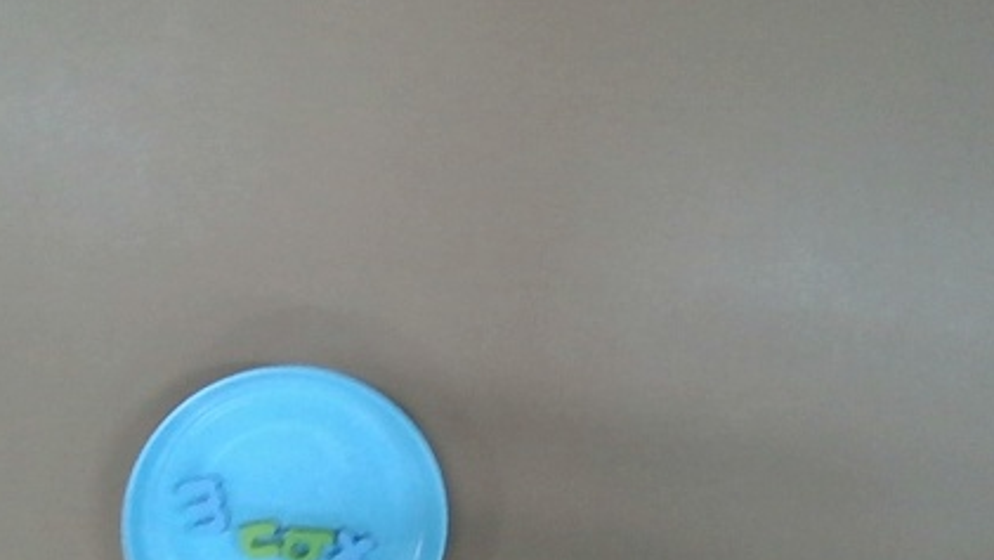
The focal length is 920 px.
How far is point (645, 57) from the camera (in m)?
0.58
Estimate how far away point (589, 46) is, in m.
0.57
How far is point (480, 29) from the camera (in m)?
0.57
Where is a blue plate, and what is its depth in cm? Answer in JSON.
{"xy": [284, 499], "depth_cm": 58.5}
